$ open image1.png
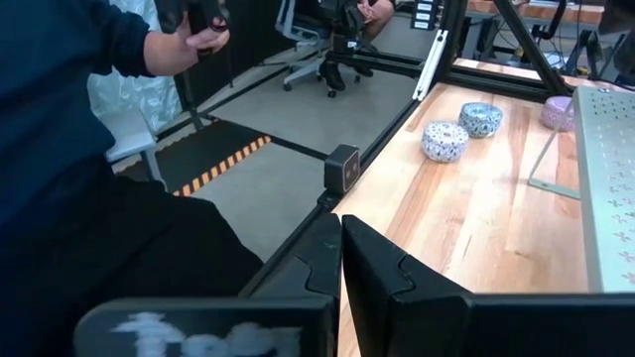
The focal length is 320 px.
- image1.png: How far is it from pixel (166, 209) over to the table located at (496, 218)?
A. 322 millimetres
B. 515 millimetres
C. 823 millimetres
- B
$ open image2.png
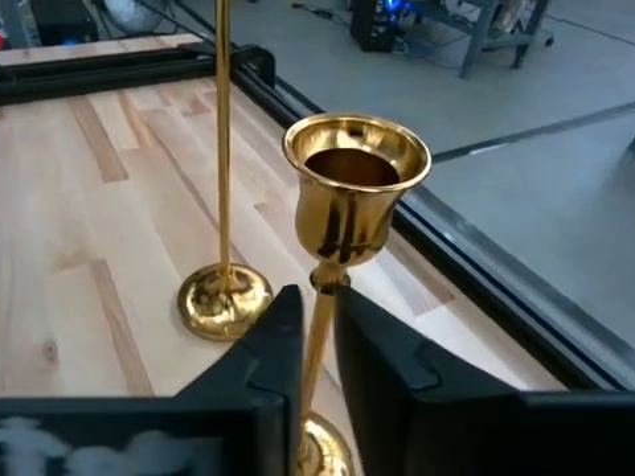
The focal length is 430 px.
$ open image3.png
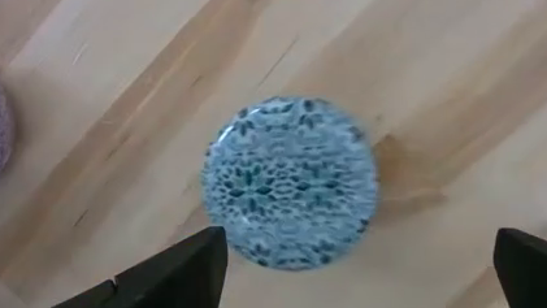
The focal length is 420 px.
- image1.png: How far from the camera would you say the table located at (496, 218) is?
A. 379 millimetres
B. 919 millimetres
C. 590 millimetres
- A
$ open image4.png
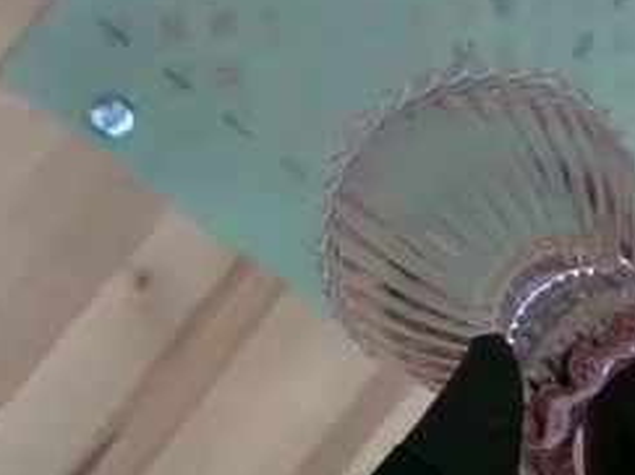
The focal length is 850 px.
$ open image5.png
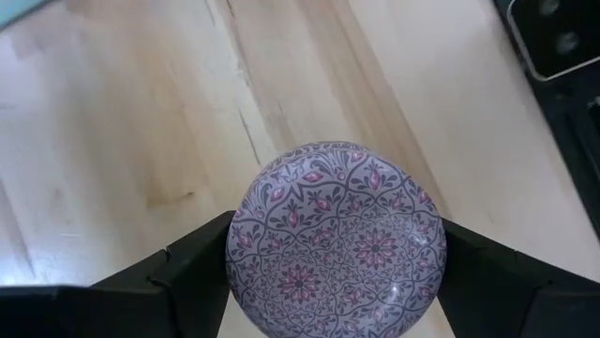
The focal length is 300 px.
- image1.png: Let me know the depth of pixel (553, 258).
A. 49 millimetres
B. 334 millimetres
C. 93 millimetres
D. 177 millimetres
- B
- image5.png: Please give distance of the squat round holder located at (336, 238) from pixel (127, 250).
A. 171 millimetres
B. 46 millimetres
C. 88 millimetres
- A
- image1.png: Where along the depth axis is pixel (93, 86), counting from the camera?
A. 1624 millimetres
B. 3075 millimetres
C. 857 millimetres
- A
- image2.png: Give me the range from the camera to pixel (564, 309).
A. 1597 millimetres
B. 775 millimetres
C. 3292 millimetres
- A
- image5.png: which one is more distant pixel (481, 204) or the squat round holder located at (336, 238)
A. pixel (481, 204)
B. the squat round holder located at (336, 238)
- A
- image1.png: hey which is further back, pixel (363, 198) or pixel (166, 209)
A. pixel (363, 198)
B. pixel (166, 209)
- B
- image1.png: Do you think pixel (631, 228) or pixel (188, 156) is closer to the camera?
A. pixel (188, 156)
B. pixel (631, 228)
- B
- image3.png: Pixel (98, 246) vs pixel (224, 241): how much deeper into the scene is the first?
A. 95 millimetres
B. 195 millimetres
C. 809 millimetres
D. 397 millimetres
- A
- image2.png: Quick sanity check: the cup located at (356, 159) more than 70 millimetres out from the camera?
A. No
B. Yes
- B
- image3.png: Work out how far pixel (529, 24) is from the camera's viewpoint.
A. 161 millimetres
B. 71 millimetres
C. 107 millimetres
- A
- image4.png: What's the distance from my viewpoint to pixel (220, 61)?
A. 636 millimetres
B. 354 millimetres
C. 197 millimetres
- C
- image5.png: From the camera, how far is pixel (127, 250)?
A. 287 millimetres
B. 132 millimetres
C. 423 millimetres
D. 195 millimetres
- D
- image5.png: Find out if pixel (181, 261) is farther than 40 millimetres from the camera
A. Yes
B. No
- A
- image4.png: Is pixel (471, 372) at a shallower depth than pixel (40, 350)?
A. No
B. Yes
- B
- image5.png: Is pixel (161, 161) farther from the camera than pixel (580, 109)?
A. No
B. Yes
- B
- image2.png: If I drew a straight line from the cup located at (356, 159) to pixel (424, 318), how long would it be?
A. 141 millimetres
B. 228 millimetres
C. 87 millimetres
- B
